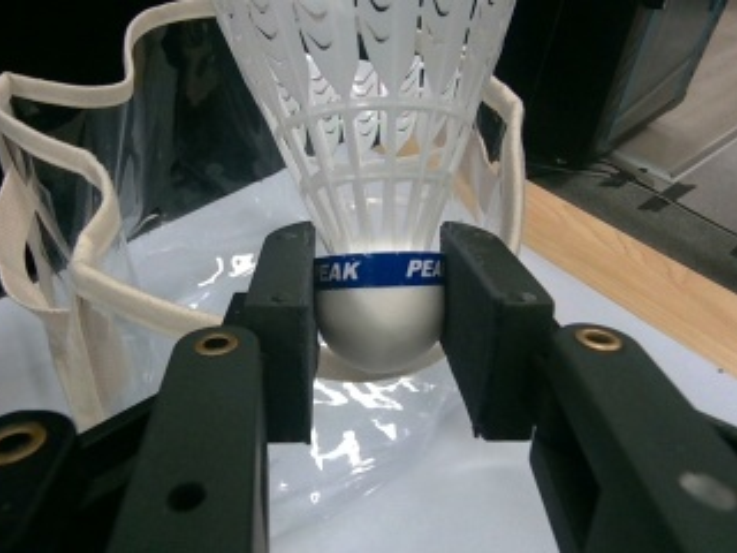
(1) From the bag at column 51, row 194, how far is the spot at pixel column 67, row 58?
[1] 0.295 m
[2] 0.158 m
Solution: [1] 0.295 m
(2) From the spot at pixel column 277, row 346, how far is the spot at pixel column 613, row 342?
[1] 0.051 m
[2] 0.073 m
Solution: [1] 0.051 m
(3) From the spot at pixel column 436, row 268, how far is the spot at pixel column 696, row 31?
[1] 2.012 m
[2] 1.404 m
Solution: [1] 2.012 m
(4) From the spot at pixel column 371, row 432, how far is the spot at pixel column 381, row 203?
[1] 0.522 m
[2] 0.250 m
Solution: [2] 0.250 m
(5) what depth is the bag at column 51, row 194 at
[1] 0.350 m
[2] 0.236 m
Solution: [2] 0.236 m
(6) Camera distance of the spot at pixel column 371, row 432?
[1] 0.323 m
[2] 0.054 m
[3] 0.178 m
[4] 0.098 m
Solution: [1] 0.323 m
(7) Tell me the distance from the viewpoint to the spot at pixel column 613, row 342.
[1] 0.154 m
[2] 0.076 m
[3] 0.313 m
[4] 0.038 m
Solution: [2] 0.076 m
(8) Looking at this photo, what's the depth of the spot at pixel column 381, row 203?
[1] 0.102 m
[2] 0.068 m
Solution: [1] 0.102 m
